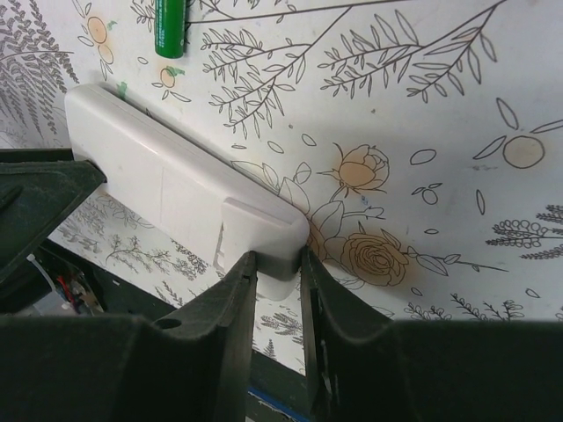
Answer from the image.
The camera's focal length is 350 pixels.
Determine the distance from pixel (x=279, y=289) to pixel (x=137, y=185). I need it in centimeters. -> 8.5 cm
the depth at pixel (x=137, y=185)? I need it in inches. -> 6.6 in
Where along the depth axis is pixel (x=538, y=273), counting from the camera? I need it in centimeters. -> 10.5 cm
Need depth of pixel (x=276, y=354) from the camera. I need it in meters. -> 0.224 m
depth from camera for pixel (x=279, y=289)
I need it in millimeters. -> 159 mm
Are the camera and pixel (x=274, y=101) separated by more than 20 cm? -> No
